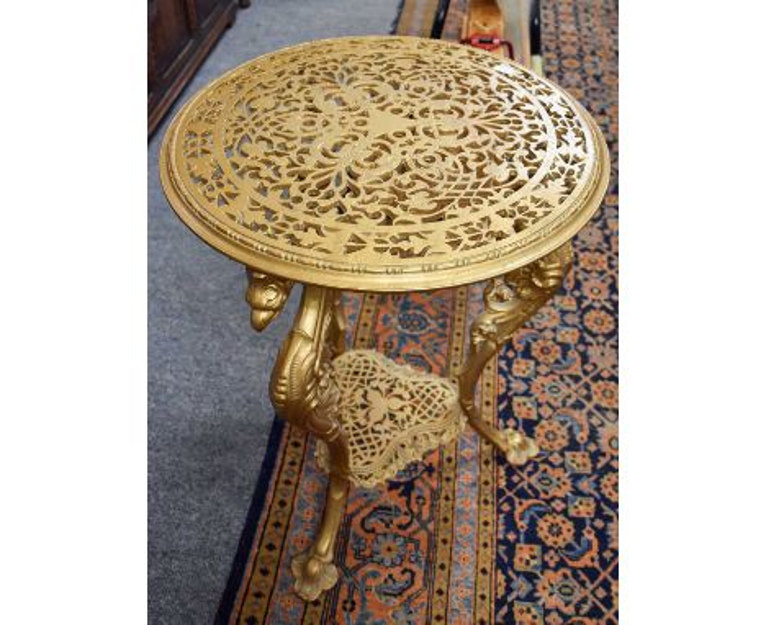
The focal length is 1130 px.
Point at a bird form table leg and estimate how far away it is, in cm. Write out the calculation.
Location: (319, 419)
Opposite edges: (310, 285), (319, 593)
Apparent span = √((319 - 310)² + (593 - 285)²) = 308 px
True span ≈ 49.5 cm
Depth = focal length · true span / apparent span = 1130 · 49.5 / 308 = 181.6 cm
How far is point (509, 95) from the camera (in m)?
2.063
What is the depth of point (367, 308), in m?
2.771
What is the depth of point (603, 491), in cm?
234.0
